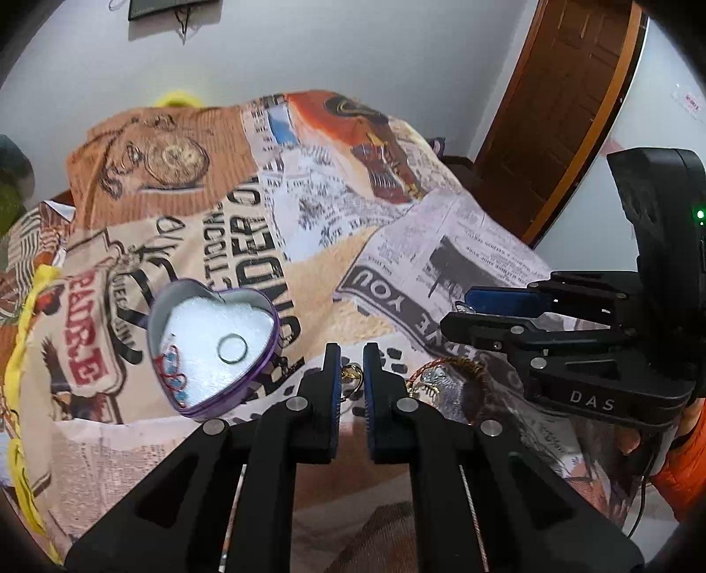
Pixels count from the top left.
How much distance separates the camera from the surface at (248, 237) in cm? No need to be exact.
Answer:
~25 centimetres
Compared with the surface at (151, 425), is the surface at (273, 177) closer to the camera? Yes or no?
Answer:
No
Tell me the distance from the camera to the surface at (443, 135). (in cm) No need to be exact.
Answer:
~169 centimetres
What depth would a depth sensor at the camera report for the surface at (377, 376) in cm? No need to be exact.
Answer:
~9 centimetres
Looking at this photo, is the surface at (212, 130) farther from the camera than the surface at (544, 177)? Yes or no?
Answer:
No
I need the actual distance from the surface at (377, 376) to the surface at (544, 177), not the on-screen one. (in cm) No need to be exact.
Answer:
~190 centimetres
